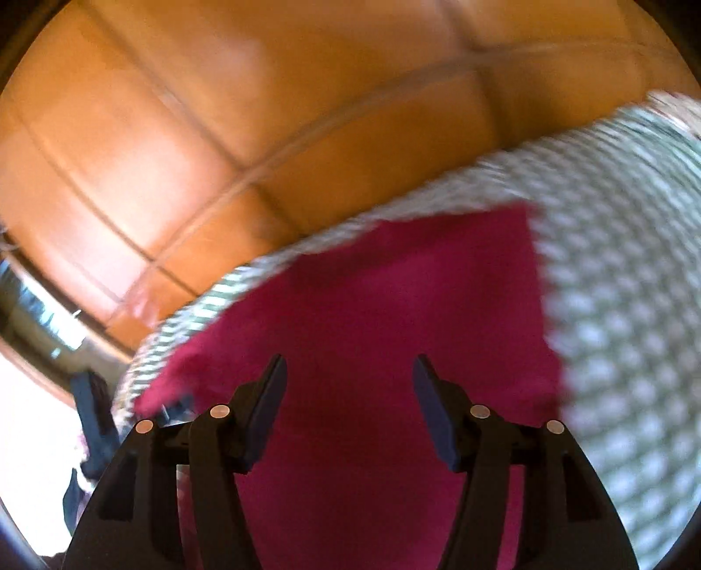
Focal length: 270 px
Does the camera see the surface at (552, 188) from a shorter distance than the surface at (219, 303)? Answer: yes
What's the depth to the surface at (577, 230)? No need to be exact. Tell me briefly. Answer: Maybe 8in.
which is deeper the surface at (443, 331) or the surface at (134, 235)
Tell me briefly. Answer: The surface at (134, 235) is farther.
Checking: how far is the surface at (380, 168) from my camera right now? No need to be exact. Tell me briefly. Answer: Looks like 16in.
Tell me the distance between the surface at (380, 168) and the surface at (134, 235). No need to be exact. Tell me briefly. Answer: It comes to 24in.
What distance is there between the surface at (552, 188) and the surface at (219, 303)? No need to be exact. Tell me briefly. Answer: approx 25in
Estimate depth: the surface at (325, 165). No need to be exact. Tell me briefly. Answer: 16in or so.
